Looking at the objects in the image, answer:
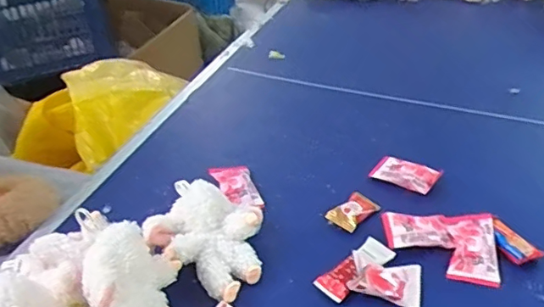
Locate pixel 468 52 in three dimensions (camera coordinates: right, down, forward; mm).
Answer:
(408, -210, 1124)

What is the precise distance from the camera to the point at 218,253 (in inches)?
22.20

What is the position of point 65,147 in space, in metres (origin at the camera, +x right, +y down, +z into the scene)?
(-0.441, -0.014, 1.160)

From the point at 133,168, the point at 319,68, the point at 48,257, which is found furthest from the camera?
the point at 319,68

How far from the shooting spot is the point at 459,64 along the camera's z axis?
3.697 ft

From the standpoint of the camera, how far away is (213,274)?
0.552m

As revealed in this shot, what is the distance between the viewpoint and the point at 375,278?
54.5 centimetres

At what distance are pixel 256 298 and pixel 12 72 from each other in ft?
3.341

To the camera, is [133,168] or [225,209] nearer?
[225,209]

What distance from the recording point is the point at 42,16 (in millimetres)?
1336

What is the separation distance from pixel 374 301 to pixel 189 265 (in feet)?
0.629

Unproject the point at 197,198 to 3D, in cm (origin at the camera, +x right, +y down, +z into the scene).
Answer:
(-8.3, 4.9, 60.0)

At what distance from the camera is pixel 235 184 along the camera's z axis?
0.672 m

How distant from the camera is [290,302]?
21.59 inches

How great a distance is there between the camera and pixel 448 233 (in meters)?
0.598

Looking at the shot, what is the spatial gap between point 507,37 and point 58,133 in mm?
947

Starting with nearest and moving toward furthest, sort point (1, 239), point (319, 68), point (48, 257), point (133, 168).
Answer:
point (48, 257), point (1, 239), point (133, 168), point (319, 68)

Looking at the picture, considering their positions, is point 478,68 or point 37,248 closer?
point 37,248

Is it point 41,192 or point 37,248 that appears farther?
point 41,192

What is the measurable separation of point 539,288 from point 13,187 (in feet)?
1.958

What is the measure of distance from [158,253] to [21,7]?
0.983 meters

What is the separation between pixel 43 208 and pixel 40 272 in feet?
0.429

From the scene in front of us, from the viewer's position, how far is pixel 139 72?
1023 millimetres
